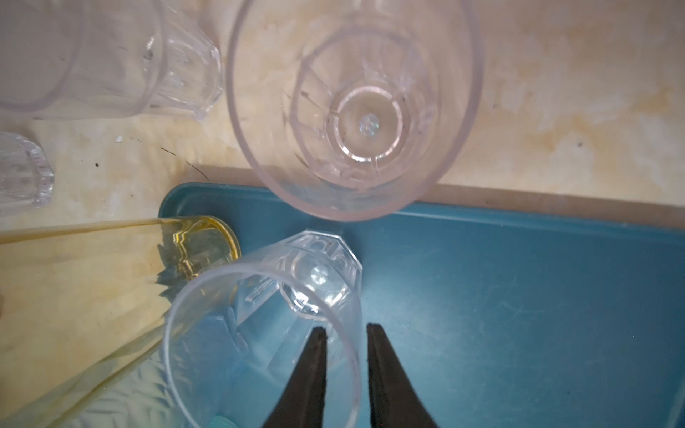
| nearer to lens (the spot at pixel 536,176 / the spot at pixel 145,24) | the spot at pixel 145,24 |
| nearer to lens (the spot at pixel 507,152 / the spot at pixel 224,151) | the spot at pixel 507,152 |
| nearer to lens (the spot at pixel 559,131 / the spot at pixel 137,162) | the spot at pixel 559,131 |
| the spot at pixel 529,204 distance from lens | 155 millimetres |
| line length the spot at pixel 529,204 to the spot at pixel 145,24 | 233 millimetres |
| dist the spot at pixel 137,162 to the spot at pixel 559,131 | 311 millimetres |
